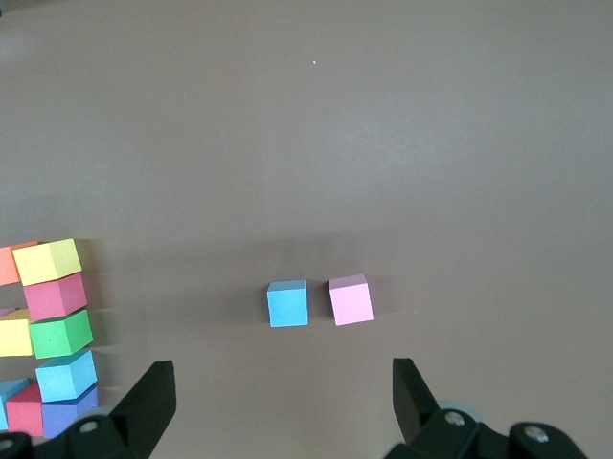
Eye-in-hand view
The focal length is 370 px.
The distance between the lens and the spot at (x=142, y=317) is 66.2 cm.
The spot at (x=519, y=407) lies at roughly 65.4 cm from the camera.
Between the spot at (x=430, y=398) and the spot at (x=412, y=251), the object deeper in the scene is the spot at (x=412, y=251).
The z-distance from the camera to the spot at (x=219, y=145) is 61.9 cm.
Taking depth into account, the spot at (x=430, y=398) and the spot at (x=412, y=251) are 53.0 cm apart.
